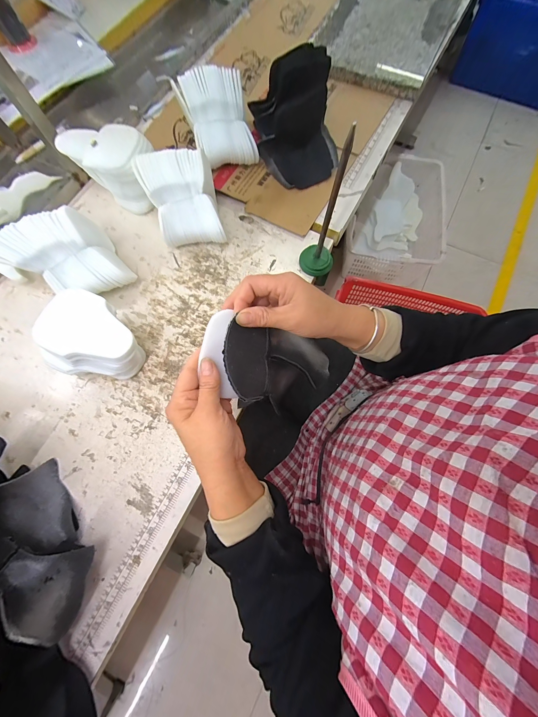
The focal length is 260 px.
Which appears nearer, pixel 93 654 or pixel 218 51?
pixel 93 654

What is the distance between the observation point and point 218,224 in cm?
47.1

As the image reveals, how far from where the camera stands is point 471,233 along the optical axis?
139.4cm

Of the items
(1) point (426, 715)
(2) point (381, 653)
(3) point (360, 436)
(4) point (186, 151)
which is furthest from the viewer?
(4) point (186, 151)

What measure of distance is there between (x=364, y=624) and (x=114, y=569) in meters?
0.366

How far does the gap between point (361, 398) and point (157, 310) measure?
1.294 feet

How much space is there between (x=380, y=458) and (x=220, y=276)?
1.348 ft

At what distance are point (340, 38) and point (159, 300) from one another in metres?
0.805

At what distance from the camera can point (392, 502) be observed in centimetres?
19.3

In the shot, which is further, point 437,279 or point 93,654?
point 437,279

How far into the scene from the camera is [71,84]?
2.017 ft

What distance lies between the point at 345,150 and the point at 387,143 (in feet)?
1.384

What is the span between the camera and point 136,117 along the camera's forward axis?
61.3cm

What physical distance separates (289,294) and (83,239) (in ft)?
1.222

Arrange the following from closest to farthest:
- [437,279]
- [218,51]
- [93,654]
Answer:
[93,654] → [218,51] → [437,279]

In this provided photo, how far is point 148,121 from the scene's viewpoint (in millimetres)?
617

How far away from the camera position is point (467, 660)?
0.121 metres

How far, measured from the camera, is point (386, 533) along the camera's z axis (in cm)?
18.0

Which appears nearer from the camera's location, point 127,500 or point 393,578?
point 393,578

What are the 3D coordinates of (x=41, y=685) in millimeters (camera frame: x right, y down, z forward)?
(-264, 380, 301)

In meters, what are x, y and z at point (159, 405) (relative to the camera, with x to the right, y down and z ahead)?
(-0.181, 0.079, 0.430)

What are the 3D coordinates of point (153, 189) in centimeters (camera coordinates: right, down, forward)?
(-19.7, -28.8, 44.0)

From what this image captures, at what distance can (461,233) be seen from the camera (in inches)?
54.39
